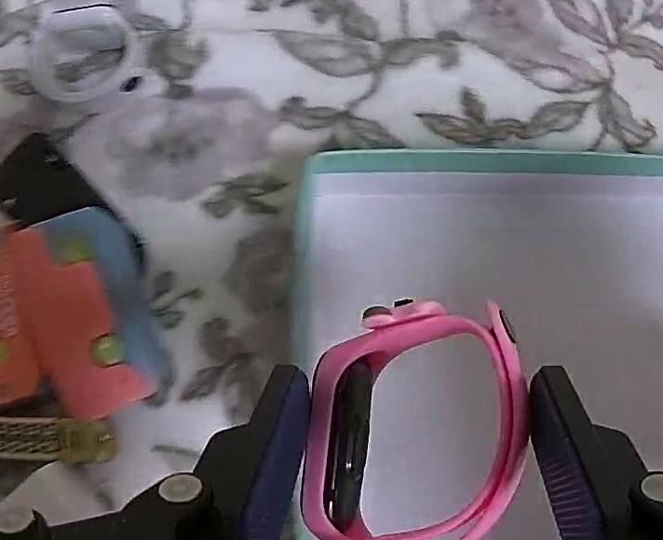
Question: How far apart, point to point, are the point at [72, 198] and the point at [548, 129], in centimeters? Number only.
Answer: 20.7

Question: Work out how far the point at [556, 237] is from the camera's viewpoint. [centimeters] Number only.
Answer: 22.3

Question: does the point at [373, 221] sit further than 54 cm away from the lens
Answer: No.

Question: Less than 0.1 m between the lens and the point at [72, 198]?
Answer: No.

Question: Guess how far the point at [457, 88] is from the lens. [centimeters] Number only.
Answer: 24.7

